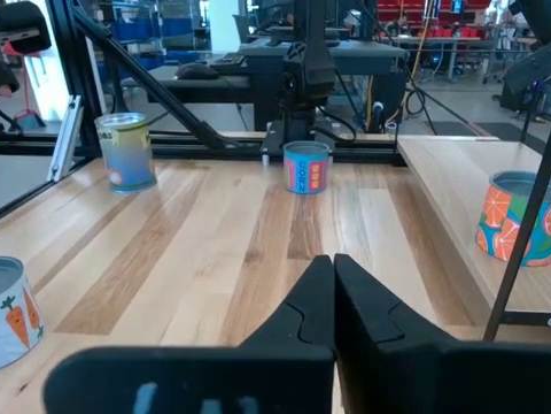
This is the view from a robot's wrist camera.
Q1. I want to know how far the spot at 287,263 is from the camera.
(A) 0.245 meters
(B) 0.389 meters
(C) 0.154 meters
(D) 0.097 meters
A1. B

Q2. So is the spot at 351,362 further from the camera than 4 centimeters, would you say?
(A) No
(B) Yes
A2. B

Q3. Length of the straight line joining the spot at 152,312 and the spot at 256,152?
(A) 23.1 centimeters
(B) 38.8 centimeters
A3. B

